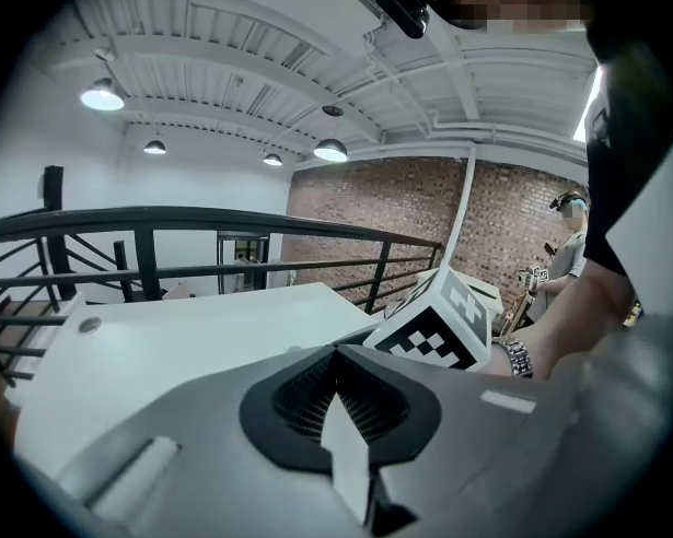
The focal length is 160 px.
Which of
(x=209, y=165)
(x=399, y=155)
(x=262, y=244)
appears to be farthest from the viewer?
(x=262, y=244)

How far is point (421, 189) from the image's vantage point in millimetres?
2659

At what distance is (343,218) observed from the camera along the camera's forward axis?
4210mm

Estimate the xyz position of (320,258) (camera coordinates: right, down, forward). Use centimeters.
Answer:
(-50.8, -32.2, 508.7)

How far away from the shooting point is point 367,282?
141.5cm

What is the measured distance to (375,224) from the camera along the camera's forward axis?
350.6cm

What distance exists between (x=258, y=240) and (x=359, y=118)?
5.892 m

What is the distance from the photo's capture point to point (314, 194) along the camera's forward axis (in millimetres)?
5008

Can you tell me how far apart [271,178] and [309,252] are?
319.6 centimetres

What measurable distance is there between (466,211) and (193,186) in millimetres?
6938

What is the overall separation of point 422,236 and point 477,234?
0.928 m

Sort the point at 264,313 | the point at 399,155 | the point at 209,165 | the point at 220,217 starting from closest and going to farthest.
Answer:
the point at 264,313, the point at 220,217, the point at 399,155, the point at 209,165

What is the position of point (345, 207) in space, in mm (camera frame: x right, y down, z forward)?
(225, -1594, 4103)

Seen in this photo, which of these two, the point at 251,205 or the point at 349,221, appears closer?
the point at 349,221

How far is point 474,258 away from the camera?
7.076ft

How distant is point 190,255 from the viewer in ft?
15.377

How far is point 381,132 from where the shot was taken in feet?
9.658

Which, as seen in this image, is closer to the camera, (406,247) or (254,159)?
(406,247)

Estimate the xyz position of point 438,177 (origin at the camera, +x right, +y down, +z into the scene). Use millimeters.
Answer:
(1775, -1592, 2402)

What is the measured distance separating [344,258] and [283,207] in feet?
12.608

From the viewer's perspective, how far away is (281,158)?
17.440 feet

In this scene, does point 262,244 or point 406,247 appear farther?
point 262,244

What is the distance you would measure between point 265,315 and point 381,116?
380.0 cm
